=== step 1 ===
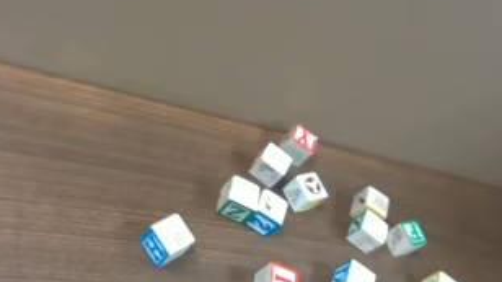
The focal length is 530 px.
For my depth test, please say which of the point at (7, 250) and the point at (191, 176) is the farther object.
the point at (191, 176)
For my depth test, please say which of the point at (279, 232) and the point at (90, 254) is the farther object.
the point at (279, 232)
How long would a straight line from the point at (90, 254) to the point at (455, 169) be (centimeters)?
53.8 centimetres
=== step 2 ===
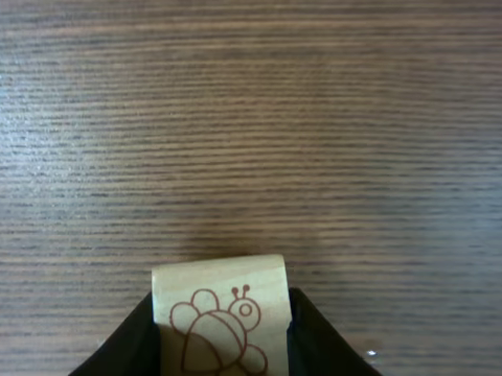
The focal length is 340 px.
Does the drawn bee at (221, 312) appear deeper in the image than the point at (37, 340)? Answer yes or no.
no
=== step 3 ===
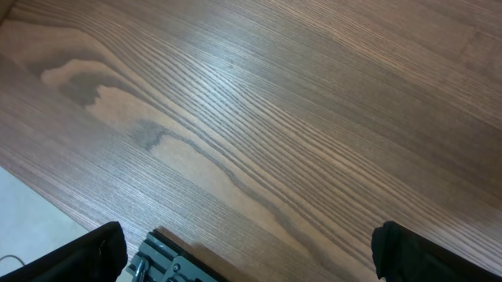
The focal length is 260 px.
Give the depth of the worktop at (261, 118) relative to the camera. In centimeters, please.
36.4 centimetres
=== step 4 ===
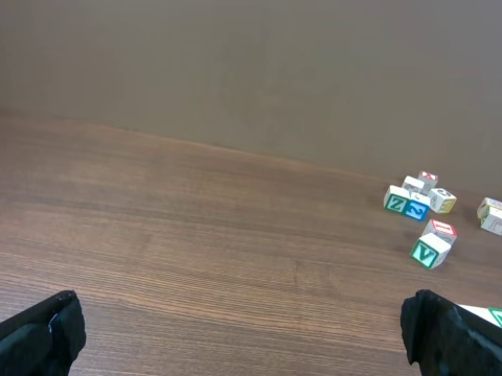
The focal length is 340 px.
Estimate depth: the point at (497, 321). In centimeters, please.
31.7 centimetres
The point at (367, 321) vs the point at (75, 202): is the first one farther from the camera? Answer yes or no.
no
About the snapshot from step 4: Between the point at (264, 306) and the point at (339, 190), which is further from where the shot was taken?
the point at (339, 190)
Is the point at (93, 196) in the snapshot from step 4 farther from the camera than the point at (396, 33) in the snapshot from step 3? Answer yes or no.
yes
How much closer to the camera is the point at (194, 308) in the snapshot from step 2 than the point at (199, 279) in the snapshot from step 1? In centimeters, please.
39.5 centimetres
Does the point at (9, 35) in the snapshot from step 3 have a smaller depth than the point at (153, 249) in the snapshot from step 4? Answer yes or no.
no
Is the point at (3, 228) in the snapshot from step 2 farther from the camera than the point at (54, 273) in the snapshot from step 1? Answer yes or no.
no
